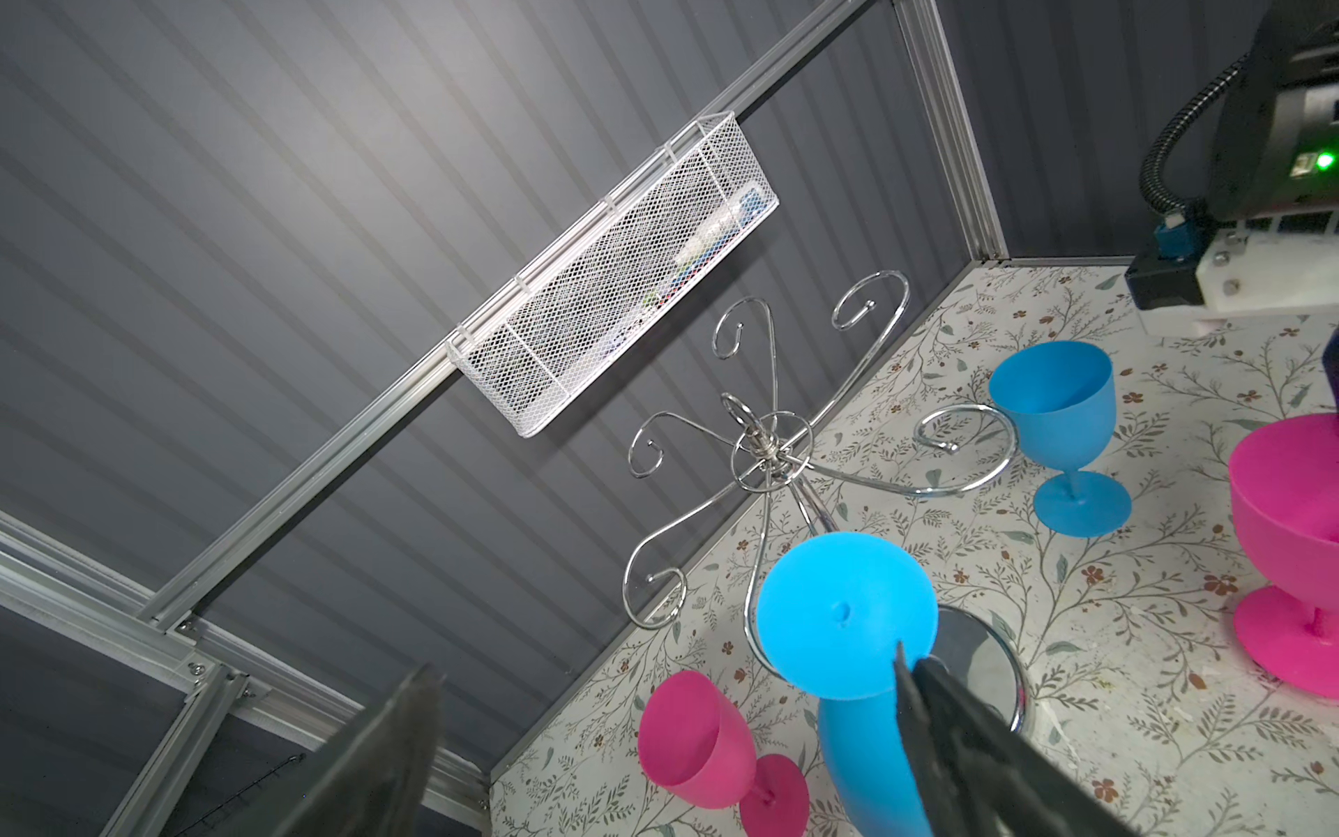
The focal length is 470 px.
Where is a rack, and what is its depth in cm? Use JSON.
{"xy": [607, 280], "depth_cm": 48.6}
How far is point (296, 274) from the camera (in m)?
0.489
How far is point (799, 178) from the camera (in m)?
0.692
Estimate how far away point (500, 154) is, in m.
0.534
